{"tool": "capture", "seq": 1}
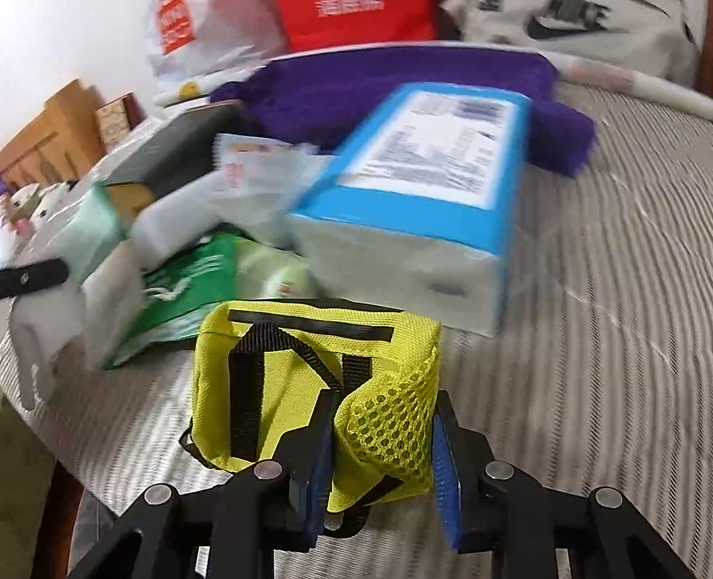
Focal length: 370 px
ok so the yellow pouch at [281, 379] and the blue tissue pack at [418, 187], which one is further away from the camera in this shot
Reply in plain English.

Comparing the yellow pouch at [281, 379] with the blue tissue pack at [418, 187], the object at greater depth is the blue tissue pack.

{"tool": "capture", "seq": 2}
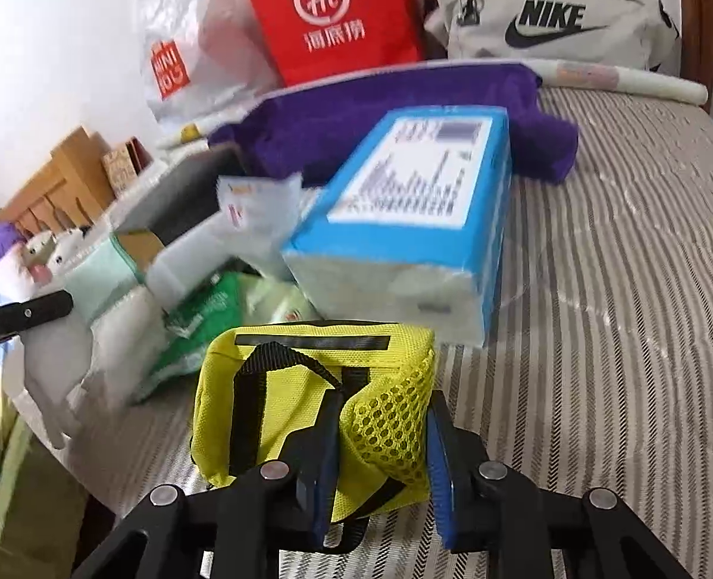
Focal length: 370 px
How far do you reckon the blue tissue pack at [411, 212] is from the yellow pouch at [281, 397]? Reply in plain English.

The blue tissue pack at [411, 212] and the yellow pouch at [281, 397] sit about 9.2 cm from each other.

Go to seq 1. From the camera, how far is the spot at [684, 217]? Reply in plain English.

By my estimate, the spot at [684, 217] is 18.4 cm from the camera.

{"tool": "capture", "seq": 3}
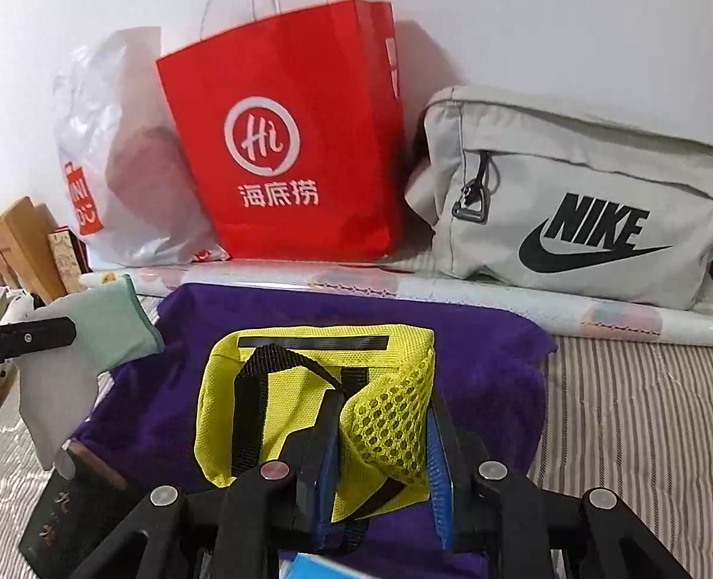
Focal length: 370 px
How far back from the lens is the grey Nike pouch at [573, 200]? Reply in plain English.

From the lens, the grey Nike pouch at [573, 200] is about 25.6 cm away.

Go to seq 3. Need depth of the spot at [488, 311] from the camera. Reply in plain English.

The range from the camera to the spot at [488, 311] is 27.7 cm.

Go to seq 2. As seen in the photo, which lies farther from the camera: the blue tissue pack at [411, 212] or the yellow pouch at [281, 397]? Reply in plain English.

Of the blue tissue pack at [411, 212] and the yellow pouch at [281, 397], the one sitting further away is the blue tissue pack.

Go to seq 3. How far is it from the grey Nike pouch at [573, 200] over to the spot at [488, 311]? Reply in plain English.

The grey Nike pouch at [573, 200] and the spot at [488, 311] are 11.8 cm apart.

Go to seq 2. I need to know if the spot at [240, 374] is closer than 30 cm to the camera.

Yes

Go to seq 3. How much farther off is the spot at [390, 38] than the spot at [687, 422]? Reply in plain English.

Taking the spot at [687, 422] as the reference, the spot at [390, 38] is farther away by 11.5 cm.

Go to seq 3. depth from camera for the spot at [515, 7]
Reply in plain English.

By my estimate, the spot at [515, 7] is 27.3 cm from the camera.

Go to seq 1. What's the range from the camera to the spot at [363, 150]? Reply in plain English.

The spot at [363, 150] has a depth from the camera of 17.0 cm.

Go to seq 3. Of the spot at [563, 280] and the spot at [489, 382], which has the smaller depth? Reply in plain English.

Weighing the spot at [563, 280] against the spot at [489, 382] for camera distance, the nearer is the spot at [489, 382].

